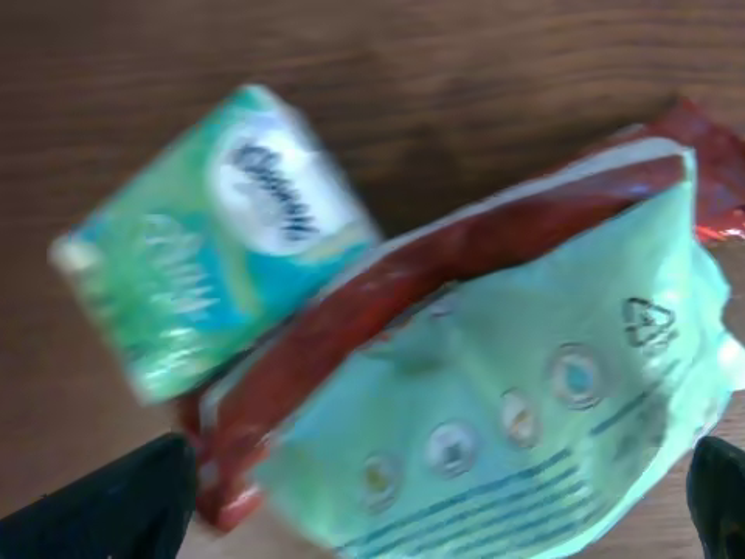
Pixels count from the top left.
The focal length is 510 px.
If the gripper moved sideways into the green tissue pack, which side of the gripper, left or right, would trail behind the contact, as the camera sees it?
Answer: right
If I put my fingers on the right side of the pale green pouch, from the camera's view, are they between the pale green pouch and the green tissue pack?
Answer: no
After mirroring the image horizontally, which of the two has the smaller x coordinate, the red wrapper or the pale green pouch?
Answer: the pale green pouch
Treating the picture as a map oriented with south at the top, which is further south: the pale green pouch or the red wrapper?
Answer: the red wrapper
